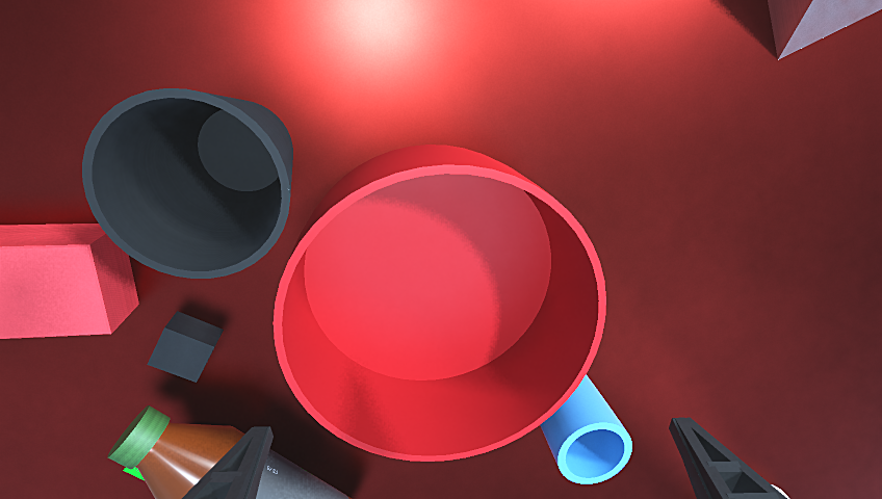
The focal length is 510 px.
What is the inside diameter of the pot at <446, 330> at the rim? 0.145 metres.
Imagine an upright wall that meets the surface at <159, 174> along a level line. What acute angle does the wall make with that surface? 7°.
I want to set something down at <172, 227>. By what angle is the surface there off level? 83°.
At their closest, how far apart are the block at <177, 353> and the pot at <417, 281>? 0.047 metres.
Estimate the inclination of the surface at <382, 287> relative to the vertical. 90°.
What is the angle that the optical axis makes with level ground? 68°.
